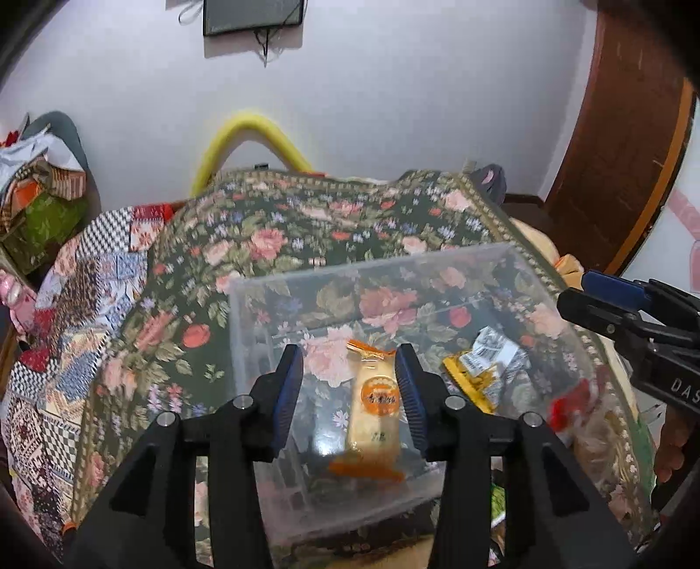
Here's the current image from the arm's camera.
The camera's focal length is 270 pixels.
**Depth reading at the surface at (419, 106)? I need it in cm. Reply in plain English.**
Depth: 111.3 centimeters.

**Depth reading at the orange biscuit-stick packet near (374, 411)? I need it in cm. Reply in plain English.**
Depth: 17.0 centimeters.

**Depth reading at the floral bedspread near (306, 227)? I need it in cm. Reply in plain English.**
Depth: 33.9 centimeters.

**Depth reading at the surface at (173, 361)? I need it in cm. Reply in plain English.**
Depth: 20.0 centimeters.

